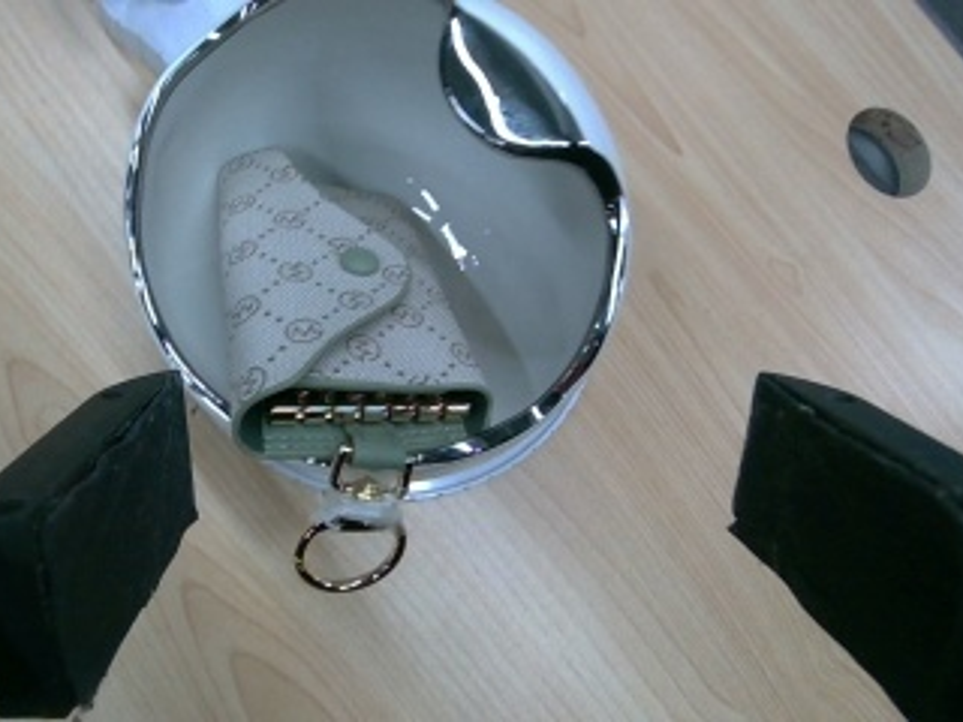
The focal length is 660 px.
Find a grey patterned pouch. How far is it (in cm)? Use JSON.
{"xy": [356, 368], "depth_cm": 15.0}
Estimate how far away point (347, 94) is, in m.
0.20
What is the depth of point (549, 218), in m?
0.18
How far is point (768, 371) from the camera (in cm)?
28.1
